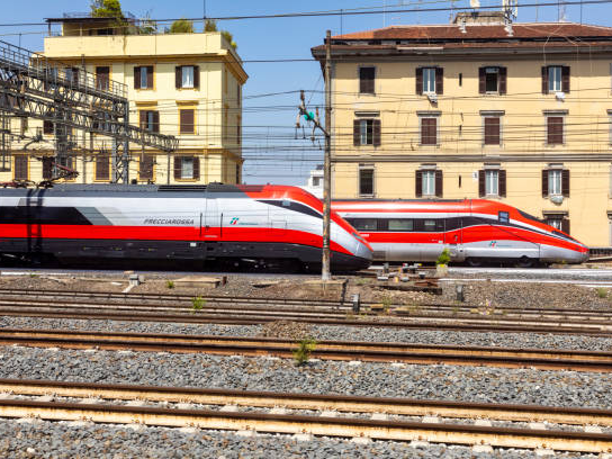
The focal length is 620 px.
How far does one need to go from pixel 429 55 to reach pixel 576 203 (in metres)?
13.2

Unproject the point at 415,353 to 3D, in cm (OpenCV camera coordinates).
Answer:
(181, 205, 1026)

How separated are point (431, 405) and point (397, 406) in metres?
0.42

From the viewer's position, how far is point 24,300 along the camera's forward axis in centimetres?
1610

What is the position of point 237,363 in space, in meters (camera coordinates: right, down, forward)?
(-1.08, 2.13, 9.86)

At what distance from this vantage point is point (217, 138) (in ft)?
139

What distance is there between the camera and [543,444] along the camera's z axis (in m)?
6.77

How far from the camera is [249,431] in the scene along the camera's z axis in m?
7.13

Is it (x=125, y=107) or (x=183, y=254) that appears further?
(x=125, y=107)

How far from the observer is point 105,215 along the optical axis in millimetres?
24237

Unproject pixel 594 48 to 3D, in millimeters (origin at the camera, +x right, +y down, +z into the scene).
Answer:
(18078, -11311, 38972)

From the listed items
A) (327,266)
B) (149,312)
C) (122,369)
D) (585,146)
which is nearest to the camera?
(122,369)

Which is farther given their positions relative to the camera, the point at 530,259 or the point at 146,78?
the point at 146,78

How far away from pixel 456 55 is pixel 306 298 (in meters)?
26.9

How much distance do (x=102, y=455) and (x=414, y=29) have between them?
41865mm

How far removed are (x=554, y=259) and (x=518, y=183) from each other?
11957 millimetres

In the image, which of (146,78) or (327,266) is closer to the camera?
(327,266)

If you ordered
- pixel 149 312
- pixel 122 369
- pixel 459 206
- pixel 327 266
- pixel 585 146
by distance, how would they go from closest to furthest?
pixel 122 369 < pixel 149 312 < pixel 327 266 < pixel 459 206 < pixel 585 146

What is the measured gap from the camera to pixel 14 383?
8587 millimetres

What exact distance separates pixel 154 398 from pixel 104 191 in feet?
58.4

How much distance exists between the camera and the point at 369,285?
2021 cm

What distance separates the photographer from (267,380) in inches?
356

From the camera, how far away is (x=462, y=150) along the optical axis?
130 feet
